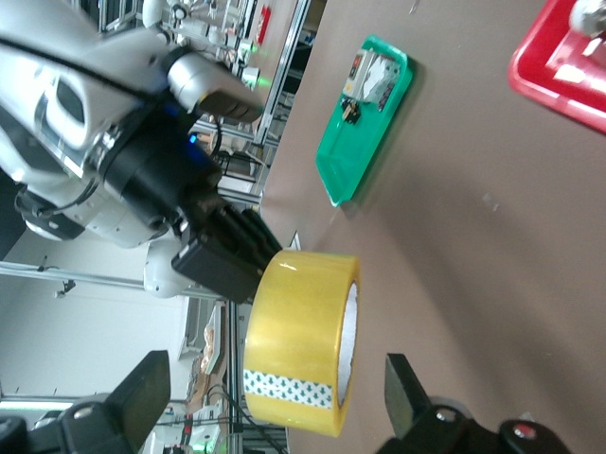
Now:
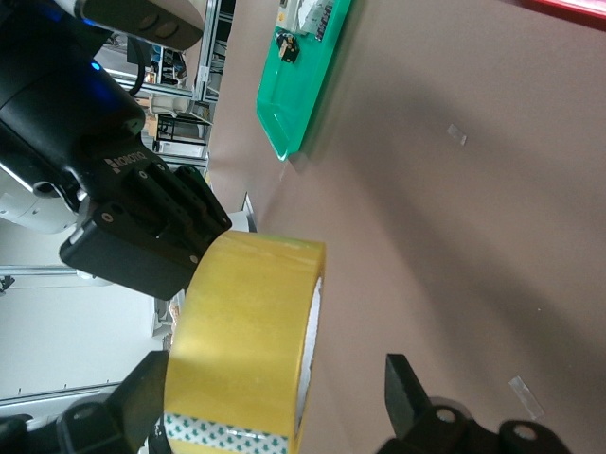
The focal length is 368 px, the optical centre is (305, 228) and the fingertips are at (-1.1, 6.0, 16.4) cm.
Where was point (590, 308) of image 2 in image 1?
[594, 357]
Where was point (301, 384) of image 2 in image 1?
[342, 364]
